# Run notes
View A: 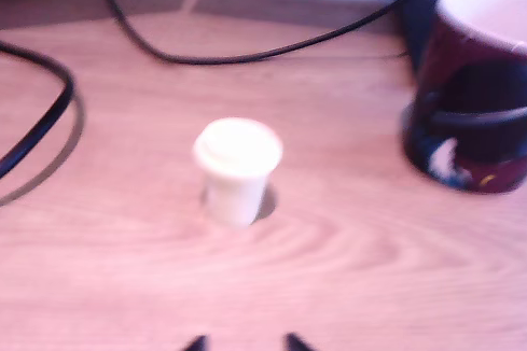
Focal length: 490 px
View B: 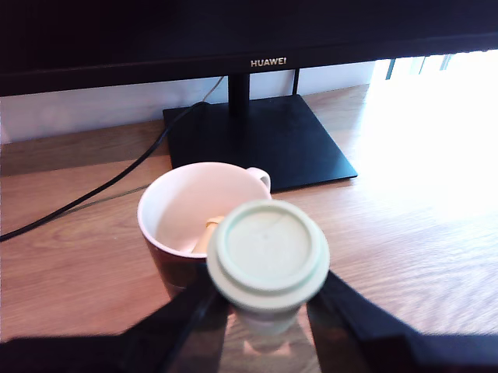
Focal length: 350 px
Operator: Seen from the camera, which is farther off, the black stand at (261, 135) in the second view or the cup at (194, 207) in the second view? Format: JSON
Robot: {"estimate": "black stand"}
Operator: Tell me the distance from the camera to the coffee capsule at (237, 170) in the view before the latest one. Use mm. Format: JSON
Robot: {"estimate_mm": 203}
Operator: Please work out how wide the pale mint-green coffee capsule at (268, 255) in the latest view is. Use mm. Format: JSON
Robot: {"estimate_mm": 33}
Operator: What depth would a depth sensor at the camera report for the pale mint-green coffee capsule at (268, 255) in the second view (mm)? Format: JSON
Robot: {"estimate_mm": 97}
